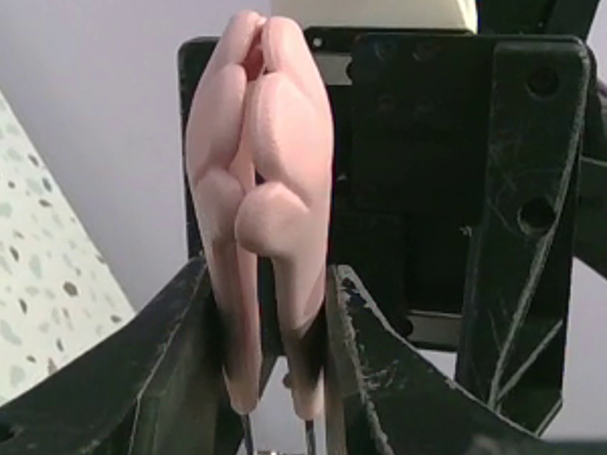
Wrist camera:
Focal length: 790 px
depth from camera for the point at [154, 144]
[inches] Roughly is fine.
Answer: Around 31 in.
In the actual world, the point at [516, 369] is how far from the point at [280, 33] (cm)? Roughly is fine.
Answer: Just about 12 cm.
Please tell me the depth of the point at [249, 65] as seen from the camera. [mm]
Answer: The point at [249, 65] sits about 112 mm away.
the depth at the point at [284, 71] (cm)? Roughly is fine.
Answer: 11 cm, roughly.
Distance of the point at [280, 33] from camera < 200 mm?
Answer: yes
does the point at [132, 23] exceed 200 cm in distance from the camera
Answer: no
